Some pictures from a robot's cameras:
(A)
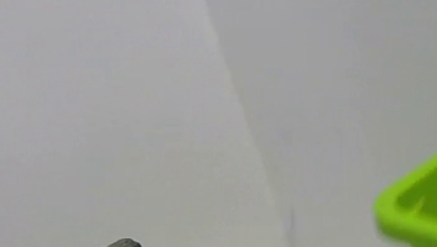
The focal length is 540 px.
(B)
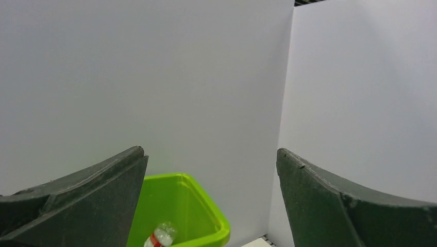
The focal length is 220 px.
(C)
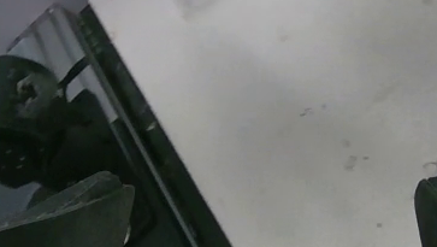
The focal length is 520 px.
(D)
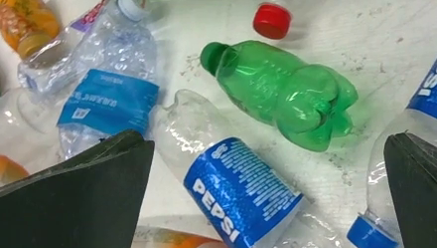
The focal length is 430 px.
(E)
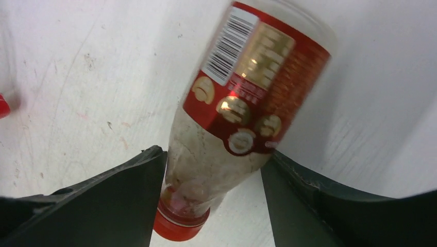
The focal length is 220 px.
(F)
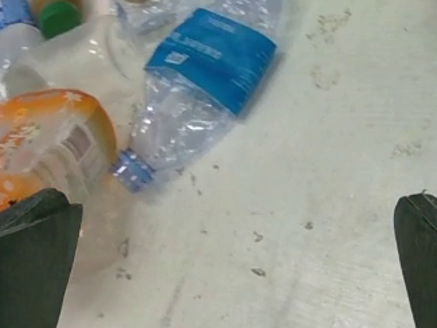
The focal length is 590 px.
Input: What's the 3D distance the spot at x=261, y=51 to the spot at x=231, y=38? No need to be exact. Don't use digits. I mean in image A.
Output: seven centimetres
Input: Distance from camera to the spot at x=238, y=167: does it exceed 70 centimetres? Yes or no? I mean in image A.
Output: yes
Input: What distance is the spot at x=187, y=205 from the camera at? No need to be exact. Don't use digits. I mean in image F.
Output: forty-four centimetres
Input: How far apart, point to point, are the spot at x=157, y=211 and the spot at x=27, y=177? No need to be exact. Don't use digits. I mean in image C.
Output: eleven centimetres
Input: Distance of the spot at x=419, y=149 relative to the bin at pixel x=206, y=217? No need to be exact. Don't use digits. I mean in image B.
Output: fifty-five centimetres
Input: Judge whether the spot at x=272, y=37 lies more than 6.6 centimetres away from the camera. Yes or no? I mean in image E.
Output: yes
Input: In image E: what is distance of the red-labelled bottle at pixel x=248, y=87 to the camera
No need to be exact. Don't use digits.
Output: ten centimetres
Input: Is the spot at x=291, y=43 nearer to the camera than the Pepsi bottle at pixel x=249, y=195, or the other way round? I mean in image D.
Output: the Pepsi bottle at pixel x=249, y=195
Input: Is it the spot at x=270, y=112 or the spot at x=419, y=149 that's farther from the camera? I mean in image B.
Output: the spot at x=270, y=112
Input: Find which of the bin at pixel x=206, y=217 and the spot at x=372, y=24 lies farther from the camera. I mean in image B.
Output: the spot at x=372, y=24
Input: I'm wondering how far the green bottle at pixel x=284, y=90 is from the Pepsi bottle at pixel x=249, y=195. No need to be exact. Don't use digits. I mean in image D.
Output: eight centimetres
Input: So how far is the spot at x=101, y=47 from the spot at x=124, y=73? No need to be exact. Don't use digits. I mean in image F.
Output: three centimetres
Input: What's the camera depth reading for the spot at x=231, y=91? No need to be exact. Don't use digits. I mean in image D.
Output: thirty-six centimetres
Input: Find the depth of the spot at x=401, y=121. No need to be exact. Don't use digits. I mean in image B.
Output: fifty-seven centimetres
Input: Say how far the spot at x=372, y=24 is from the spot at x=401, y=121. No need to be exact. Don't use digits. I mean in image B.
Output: twenty-eight centimetres
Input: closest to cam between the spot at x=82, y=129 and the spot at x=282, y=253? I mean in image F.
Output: the spot at x=282, y=253
